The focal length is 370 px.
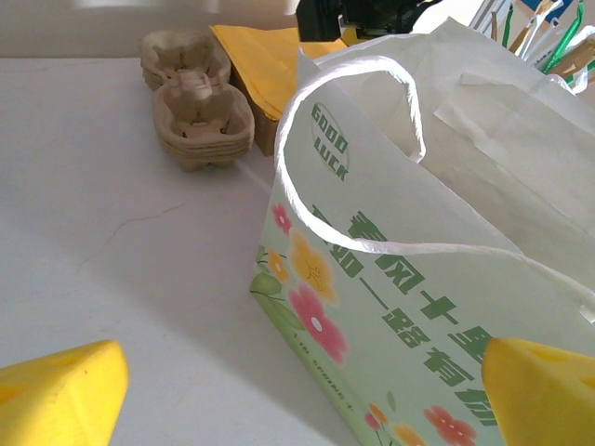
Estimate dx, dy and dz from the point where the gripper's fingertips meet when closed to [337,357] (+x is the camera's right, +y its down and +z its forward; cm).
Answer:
(2.7, 6.3, 17.2)

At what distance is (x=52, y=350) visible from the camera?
29.8cm

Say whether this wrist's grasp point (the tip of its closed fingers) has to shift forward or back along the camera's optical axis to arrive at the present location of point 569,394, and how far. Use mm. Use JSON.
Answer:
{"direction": "back", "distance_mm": 28}

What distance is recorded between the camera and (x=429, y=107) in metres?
0.242

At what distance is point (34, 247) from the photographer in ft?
1.128

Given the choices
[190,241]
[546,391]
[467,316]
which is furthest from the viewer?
[190,241]

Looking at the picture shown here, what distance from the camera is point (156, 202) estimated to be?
40.3cm

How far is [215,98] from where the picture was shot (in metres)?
0.437

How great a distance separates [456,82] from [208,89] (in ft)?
0.977

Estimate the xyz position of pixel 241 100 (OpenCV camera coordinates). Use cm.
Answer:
(-6.6, -14.2, 42.7)

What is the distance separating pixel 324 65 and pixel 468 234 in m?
0.099

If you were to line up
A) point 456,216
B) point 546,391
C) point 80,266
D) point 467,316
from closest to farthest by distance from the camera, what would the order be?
point 546,391 → point 456,216 → point 467,316 → point 80,266

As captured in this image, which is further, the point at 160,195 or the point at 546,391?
the point at 160,195

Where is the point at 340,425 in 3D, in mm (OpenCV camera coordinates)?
(37, 177, 316)

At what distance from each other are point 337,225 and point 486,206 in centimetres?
12.1

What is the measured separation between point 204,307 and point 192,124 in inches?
8.79

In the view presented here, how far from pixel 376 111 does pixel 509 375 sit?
0.192m

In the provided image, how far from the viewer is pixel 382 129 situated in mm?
266

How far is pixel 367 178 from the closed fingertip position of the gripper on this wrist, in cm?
8.5

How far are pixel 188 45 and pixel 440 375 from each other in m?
0.489

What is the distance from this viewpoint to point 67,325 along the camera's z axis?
1.021ft

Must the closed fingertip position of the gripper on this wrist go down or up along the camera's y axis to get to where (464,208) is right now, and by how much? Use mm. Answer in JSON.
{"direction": "up", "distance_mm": 40}

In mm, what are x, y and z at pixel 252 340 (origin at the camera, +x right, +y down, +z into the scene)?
(-42, 110, 341)

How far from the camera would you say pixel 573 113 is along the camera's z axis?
0.194 meters

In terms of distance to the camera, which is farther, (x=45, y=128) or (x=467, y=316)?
(x=45, y=128)

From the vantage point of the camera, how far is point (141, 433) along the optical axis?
28.0cm
